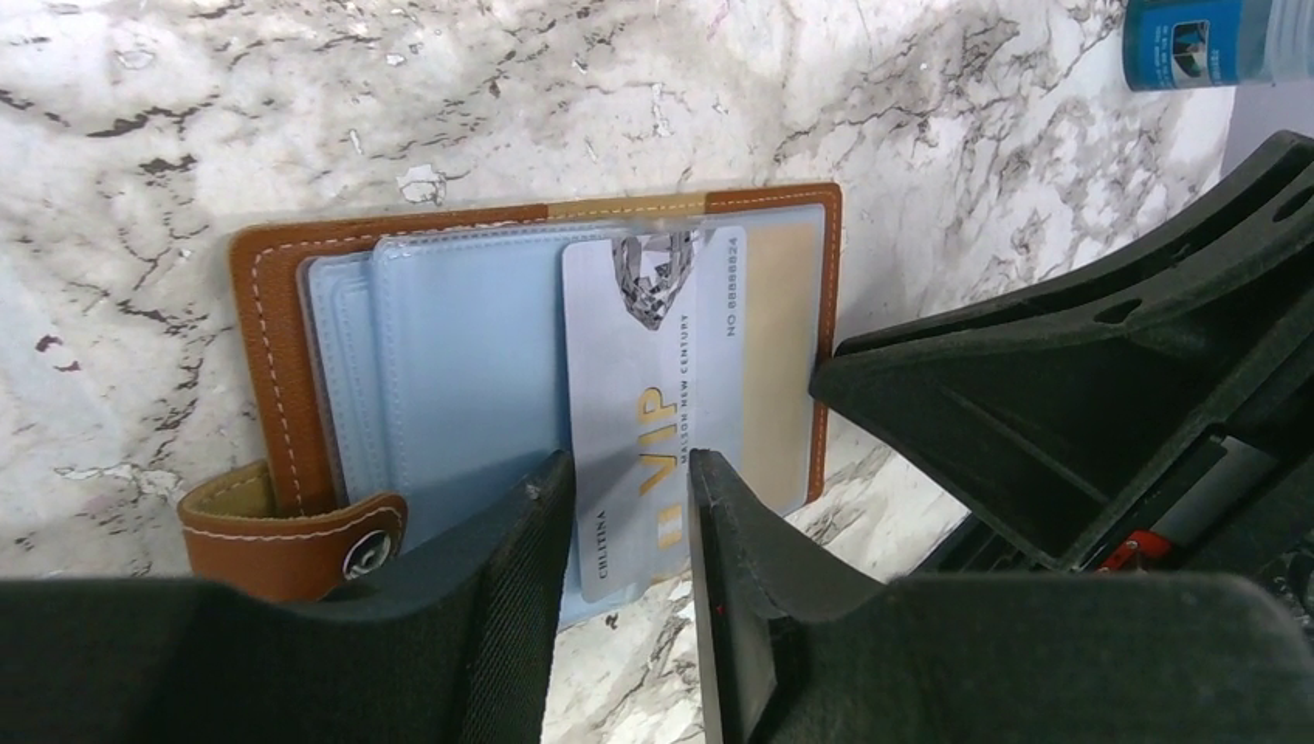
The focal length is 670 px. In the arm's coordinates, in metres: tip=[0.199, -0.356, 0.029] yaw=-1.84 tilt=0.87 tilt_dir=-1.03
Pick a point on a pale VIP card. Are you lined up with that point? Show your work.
Pale VIP card: pixel (651, 357)
Spot straight below the gripper: (601, 449)
Error right in the image ~ 0.014 m
Error up in the image ~ 0.020 m
Image right, in the arm's axes = (cos(yaw), sin(yaw)) = (cos(-1.84), sin(-1.84)) = (-0.266, -0.964)
Image up, in the arm's axes = (-sin(yaw), cos(yaw)) = (0.964, -0.266)
Move = error right * image right + error up * image up = 0.014 * (-0.266, -0.964) + 0.020 * (0.964, -0.266) = (0.016, -0.019) m
New position = tip + move = (0.199, -0.356) + (0.016, -0.019) = (0.215, -0.375) m
Distance to move = sqrt(0.016**2 + (-0.019)**2) = 0.025 m
Lined up (within 0.02 m)? 0.025 >= 0.02, so no
